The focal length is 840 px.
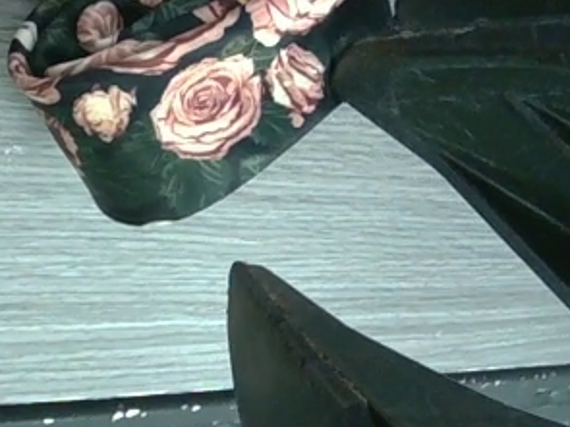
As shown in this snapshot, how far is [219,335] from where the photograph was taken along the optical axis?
0.26m

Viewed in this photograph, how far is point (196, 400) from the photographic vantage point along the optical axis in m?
0.28

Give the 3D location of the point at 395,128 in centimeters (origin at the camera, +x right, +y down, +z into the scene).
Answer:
(2.1, -1.7, 17.4)

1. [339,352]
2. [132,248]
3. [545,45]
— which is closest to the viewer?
[339,352]

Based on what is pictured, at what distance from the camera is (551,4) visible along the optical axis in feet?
0.57

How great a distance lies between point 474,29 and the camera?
157mm

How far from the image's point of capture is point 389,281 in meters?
0.29

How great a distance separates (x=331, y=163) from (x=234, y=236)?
0.03 metres

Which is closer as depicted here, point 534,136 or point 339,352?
point 339,352

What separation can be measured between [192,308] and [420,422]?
0.574ft

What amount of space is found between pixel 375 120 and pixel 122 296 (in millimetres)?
94

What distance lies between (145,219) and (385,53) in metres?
0.06

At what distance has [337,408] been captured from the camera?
0.09m

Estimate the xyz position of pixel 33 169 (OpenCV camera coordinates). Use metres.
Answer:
(-0.059, -0.010, 0.190)

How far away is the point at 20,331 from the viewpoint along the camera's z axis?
8.54 inches

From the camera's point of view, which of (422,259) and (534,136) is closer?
(534,136)

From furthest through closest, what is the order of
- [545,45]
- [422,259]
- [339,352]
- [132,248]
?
1. [422,259]
2. [132,248]
3. [545,45]
4. [339,352]

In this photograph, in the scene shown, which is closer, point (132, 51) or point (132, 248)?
point (132, 51)

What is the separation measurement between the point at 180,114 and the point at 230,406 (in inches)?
6.07

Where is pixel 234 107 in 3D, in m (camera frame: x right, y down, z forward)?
(-0.010, -0.020, 0.160)

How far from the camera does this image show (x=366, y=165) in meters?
0.25

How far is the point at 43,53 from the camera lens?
15.7 cm
